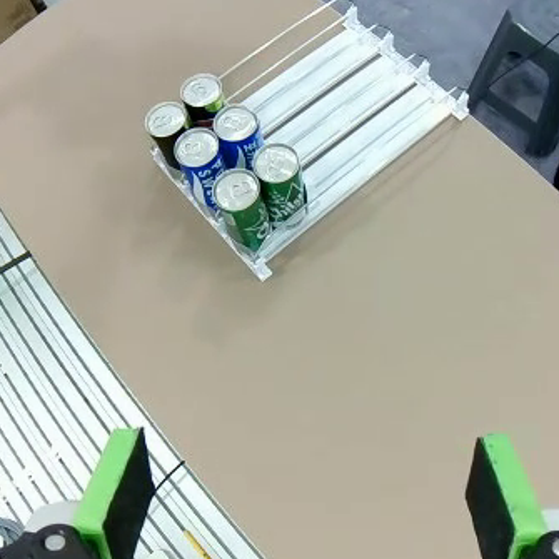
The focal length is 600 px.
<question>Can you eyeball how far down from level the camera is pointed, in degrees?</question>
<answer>70°.</answer>
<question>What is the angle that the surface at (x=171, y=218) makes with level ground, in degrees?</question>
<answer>0°.</answer>
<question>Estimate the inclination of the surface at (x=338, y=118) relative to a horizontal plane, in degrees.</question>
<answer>1°.</answer>
